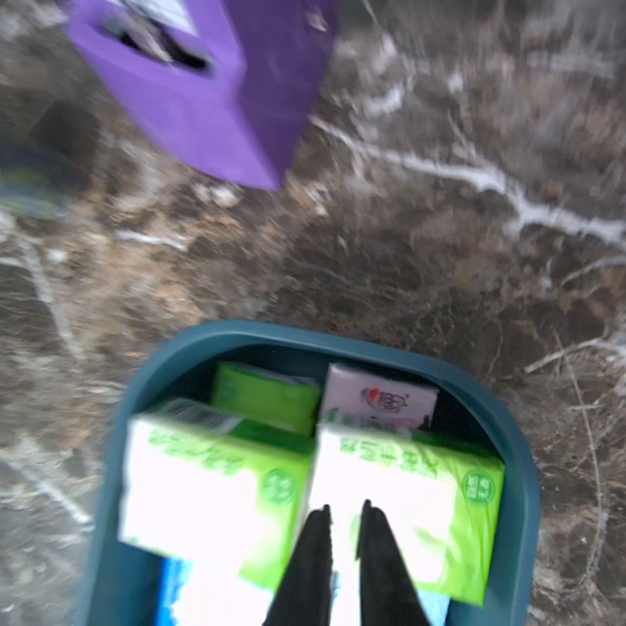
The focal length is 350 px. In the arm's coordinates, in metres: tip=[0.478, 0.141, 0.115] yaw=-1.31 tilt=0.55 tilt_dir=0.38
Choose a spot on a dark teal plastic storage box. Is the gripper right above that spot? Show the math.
Dark teal plastic storage box: at (118, 601)
Where the gripper would land: (350, 473)
Offset right in the image ≈ -0.101 m
Offset up in the image ≈ -0.057 m
Image right, in the arm's axes = (cos(yaw), sin(yaw)) = (cos(-1.31), sin(-1.31)) = (0.258, -0.966)
Image up, in the arm's axes = (-sin(yaw), cos(yaw)) = (0.966, 0.258)
Move = offset right * image right + offset up * image up = -0.101 * (0.258, -0.966) + (-0.057) * (0.966, 0.258) = (-0.081, 0.083) m
New position = tip + move = (0.478, 0.141) + (-0.081, 0.083) = (0.397, 0.224) m
Length of the move = sqrt((-0.081)^2 + 0.083^2) = 0.116 m
Lined up (within 0.02 m)? 0.116 >= 0.02, so no
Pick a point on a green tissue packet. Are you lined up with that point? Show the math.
Green tissue packet: at (274, 398)
Where the gripper would land: (350, 473)
Offset right in the image ≈ -0.037 m
Offset up in the image ≈ 0.022 m
Image right, in the arm's axes = (cos(yaw), sin(yaw)) = (cos(-1.31), sin(-1.31)) = (0.258, -0.966)
Image up, in the arm's axes = (-sin(yaw), cos(yaw)) = (0.966, 0.258)
Move = offset right * image right + offset up * image up = -0.037 * (0.258, -0.966) + 0.022 * (0.966, 0.258) = (0.012, 0.041) m
New position = tip + move = (0.478, 0.141) + (0.012, 0.041) = (0.490, 0.182) m
Length of the move = sqrt(0.012^2 + 0.041^2) = 0.043 m
Lined up (within 0.02 m)? 0.043 >= 0.02, so no
